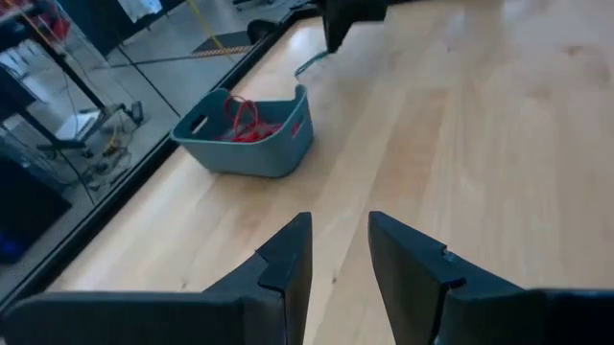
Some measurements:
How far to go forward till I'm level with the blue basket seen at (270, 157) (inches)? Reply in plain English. I'd say 7.8 inches.
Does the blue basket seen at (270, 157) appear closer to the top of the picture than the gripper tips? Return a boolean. True.
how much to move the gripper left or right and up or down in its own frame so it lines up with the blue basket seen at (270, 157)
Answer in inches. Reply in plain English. Move 2.0 inches left and 1.3 inches down.
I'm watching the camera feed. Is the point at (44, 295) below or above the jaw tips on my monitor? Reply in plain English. In the picture, the point at (44, 295) is below the jaw tips.
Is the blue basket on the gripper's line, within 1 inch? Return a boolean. False
